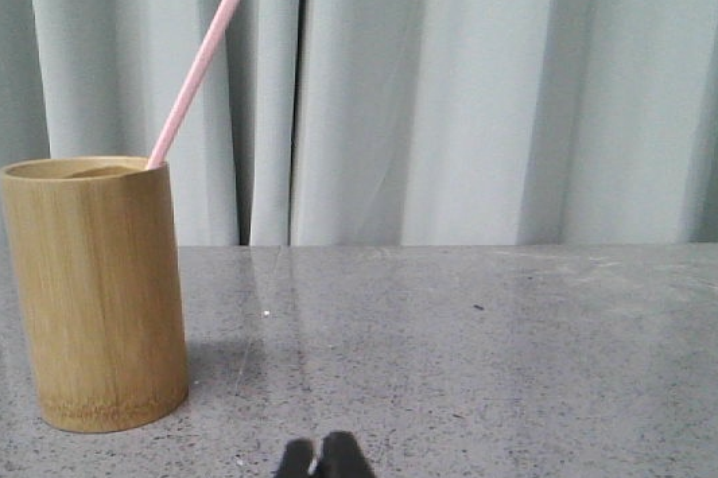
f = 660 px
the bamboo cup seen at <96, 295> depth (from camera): 31 cm
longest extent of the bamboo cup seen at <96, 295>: 15 cm
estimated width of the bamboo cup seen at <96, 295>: 7 cm
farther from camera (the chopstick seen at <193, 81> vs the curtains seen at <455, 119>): The curtains
